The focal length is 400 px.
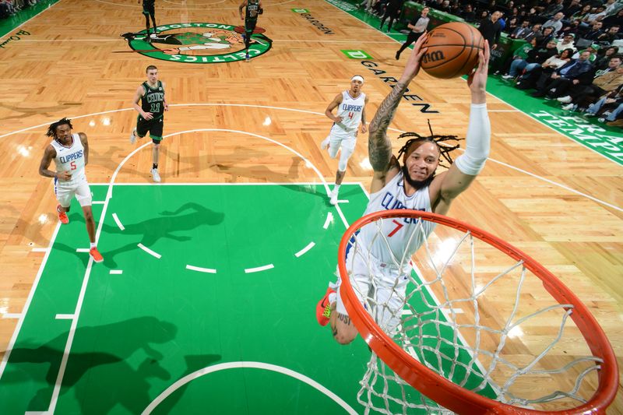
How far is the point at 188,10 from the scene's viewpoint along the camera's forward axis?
1736 centimetres

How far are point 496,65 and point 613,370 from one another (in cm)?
1366

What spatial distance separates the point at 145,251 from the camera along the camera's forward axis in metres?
5.11

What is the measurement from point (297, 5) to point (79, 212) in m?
17.8

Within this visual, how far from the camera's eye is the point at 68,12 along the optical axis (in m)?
15.8

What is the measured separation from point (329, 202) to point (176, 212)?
7.57ft

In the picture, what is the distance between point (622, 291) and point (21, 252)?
7.73 meters

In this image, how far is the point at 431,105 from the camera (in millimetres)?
10375

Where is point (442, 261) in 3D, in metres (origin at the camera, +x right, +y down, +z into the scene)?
(1.79, 0.73, 5.51)

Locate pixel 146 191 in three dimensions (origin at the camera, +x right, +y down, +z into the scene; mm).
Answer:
(-2545, -253, 6227)

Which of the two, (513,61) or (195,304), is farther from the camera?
(513,61)

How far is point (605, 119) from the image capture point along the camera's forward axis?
34.5 feet

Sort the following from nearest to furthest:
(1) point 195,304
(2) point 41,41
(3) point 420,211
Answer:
(3) point 420,211 < (1) point 195,304 < (2) point 41,41

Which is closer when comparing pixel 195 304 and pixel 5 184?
pixel 195 304

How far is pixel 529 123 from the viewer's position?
33.1 ft

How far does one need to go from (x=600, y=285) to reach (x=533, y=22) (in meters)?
13.6

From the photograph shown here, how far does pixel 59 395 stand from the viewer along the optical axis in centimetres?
349

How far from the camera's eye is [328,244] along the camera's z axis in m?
5.55

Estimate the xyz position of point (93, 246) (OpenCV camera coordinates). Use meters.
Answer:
(-2.63, 0.47, 4.86)

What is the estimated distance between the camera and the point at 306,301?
468 centimetres

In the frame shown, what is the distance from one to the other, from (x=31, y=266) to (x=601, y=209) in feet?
28.6

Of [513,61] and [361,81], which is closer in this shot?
[361,81]

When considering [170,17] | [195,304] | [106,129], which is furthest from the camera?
[170,17]
